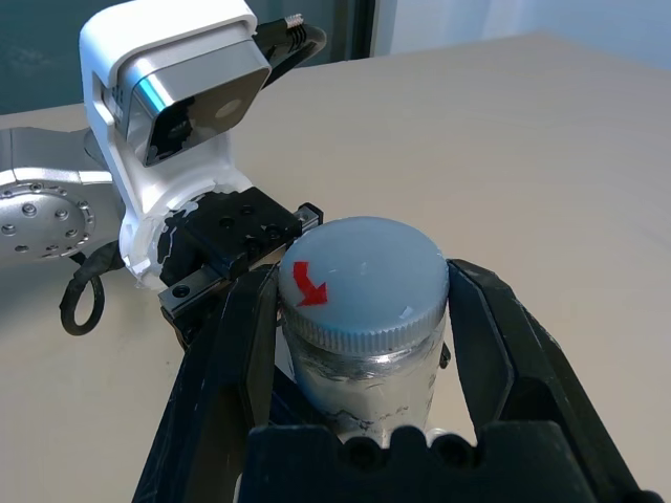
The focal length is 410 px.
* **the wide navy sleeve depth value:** not found
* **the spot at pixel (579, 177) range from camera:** 50.8 cm
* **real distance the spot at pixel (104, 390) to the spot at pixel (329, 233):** 21.9 cm
